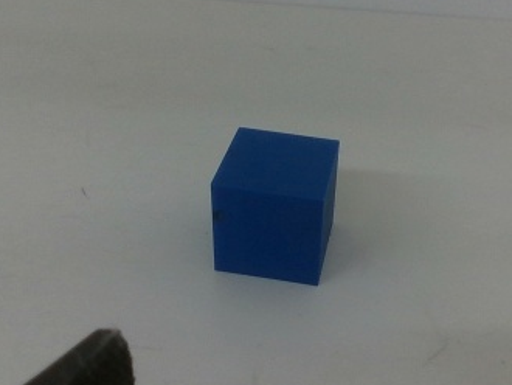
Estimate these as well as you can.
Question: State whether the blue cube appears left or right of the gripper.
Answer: left

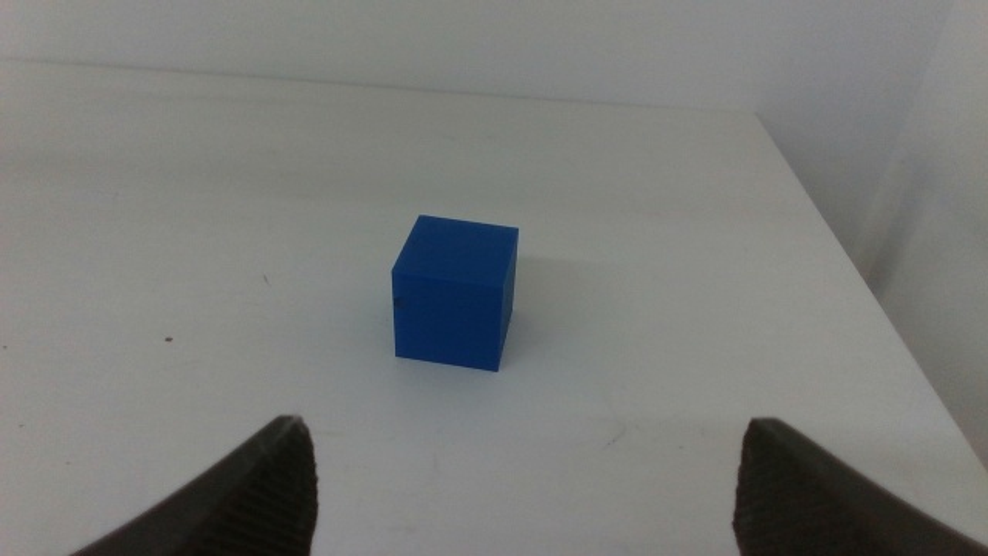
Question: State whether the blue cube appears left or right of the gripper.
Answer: left

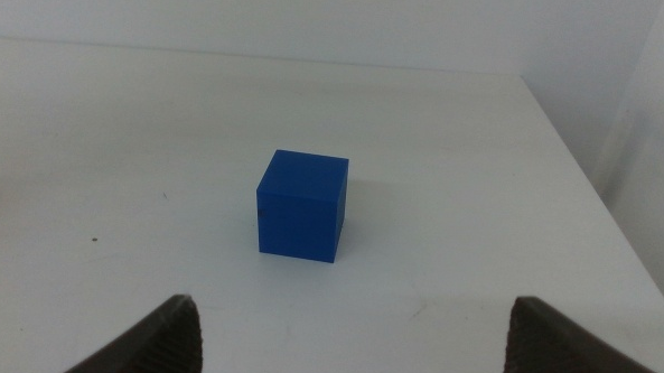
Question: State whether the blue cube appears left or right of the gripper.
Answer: left

